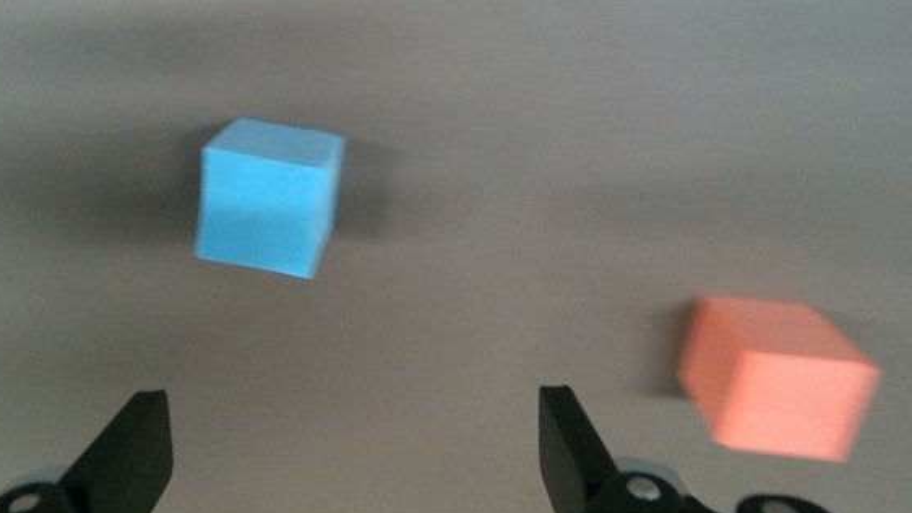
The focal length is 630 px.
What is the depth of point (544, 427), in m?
0.145
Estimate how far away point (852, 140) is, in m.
0.337
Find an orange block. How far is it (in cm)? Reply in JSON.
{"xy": [776, 380], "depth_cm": 32.1}
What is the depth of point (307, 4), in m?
0.333
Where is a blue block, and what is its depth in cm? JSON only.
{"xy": [268, 172], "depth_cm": 28.5}
